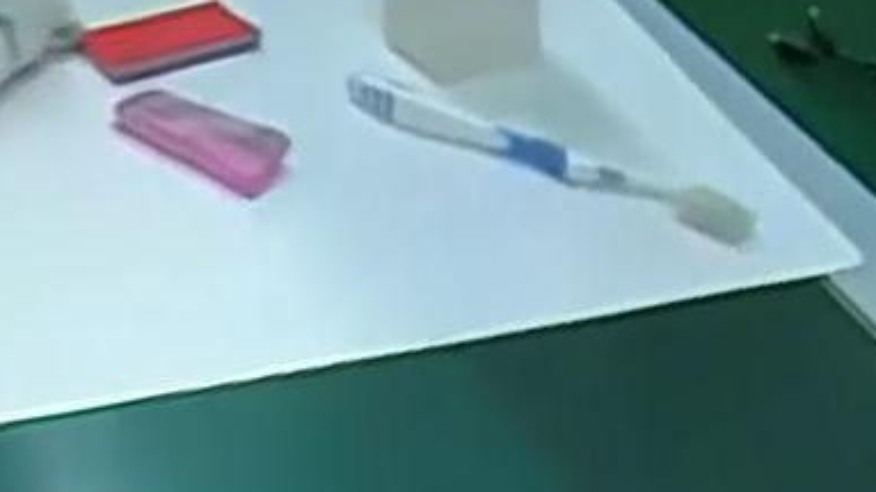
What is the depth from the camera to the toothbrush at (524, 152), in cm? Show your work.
Edges: (346, 85), (754, 229)
Actual size parallel to the image plane ≈ 17.1 cm
Size in the image = √((754 - 346)² + (229 - 85)²) = 433 px
Focal length ≈ 1700 px
Distance from the camera = focal length · actual size / size in the image = 1700 · 17.1 / 433 = 67.1 cm
